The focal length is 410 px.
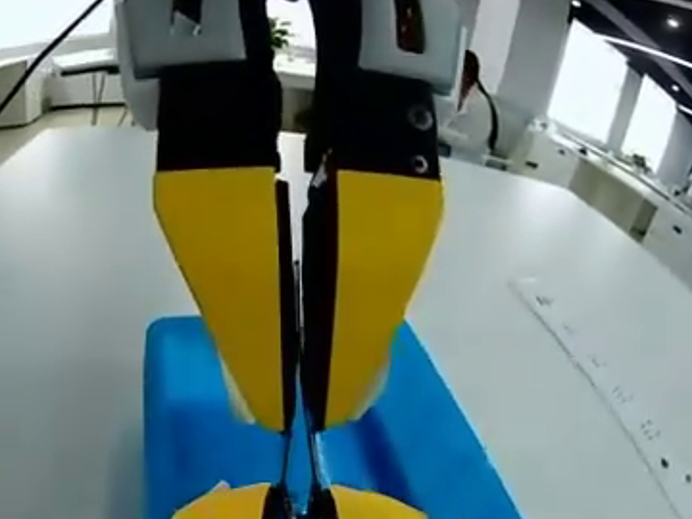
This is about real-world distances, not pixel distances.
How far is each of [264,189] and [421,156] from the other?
0.030m

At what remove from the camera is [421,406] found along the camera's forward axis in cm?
17.3

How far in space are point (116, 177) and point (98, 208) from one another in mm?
85

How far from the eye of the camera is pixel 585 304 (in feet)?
1.311

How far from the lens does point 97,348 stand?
197 millimetres

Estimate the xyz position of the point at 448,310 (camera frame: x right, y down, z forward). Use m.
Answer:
(0.083, 0.039, 0.318)

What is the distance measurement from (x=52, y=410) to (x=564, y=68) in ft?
17.528

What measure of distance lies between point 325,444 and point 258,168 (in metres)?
0.157

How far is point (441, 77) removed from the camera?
8.0cm

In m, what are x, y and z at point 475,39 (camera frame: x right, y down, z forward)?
(1.457, -2.425, 3.835)

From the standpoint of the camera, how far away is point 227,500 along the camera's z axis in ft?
0.278

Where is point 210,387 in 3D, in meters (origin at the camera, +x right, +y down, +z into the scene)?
(-0.064, 0.060, 0.179)

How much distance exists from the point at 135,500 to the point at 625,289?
2.012 feet

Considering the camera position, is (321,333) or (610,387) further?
(610,387)

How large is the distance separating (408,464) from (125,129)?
2.115 feet

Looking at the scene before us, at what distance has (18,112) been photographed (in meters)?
2.807

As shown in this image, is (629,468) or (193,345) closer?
(193,345)

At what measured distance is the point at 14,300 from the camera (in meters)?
0.207

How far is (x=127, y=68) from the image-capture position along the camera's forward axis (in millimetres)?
66

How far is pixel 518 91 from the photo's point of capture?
3736mm

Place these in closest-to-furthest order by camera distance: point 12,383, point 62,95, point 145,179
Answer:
point 12,383 < point 145,179 < point 62,95

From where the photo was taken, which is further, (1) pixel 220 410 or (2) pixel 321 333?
(1) pixel 220 410

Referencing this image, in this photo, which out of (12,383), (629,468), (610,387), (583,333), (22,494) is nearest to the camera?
(22,494)
